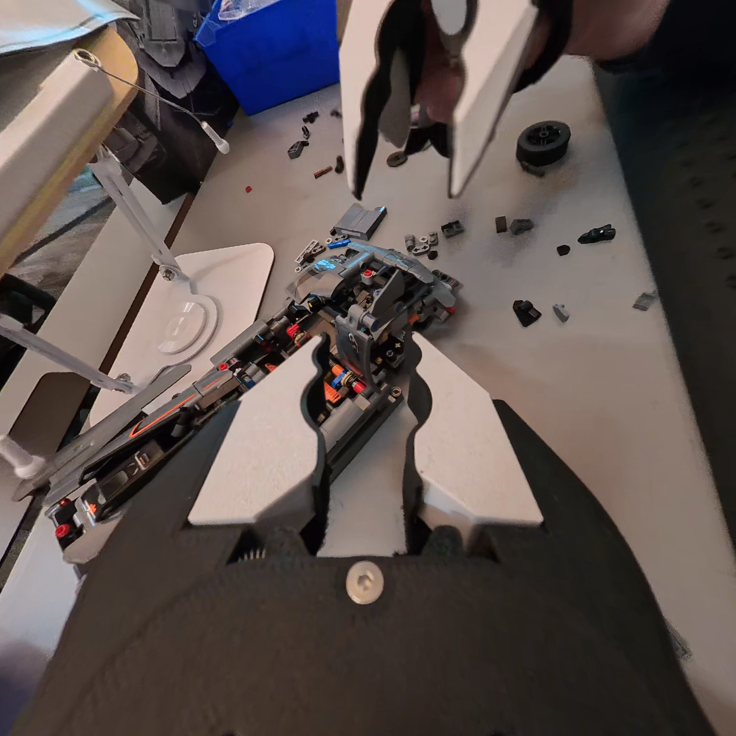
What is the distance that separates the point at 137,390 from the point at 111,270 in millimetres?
243

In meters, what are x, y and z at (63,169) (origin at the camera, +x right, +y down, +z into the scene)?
(-0.191, -0.125, 0.194)

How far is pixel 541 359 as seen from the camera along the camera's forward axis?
0.702 ft

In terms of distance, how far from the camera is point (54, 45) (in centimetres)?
20.1

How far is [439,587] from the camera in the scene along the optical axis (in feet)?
0.159

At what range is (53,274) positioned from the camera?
6.793ft

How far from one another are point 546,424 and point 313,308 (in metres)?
0.177

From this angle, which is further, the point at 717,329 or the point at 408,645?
the point at 717,329

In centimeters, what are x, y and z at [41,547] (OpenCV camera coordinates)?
(-28.3, 15.6, 26.8)

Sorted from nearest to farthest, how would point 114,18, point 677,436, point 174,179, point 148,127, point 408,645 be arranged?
point 408,645 < point 677,436 < point 114,18 < point 148,127 < point 174,179

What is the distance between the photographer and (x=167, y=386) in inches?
7.90

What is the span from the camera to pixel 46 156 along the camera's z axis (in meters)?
0.180

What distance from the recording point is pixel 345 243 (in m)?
0.313

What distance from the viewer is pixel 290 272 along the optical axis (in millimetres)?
324

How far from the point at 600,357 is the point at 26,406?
57.2 centimetres

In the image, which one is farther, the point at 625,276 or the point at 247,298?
the point at 247,298

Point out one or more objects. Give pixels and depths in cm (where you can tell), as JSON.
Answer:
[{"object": "blue bin", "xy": [278, 59], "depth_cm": 43.8}, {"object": "grey lego car model", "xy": [350, 303]}, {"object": "black wheel", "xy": [542, 145], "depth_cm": 27.9}, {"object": "pale desk", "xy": [518, 378], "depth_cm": 21.3}]

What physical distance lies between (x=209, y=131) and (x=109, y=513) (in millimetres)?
284
